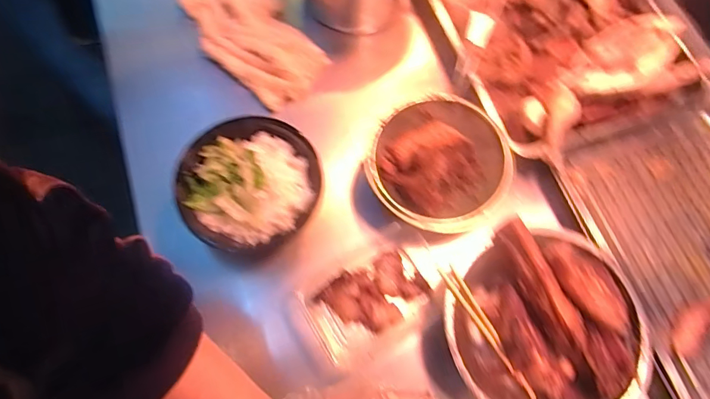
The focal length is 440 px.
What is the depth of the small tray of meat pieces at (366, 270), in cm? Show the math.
Edges: (310, 329), (434, 255)
Physical size ~ 17.6 cm
Size in the image = sqrt((434 - 310)**2 + (329 - 255)**2) = 144 px
Distance from the camera = focal length * physical size / size in the image = 440 * 17.6 / 144 = 53.8 cm
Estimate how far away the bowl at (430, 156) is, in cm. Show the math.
Edges: (364, 165), (514, 165)
Physical size ~ 19.1 cm
Size in the image = 514 - 364 = 150 px
Distance from the camera = focal length * physical size / size in the image = 440 * 19.1 / 150 = 56.0 cm
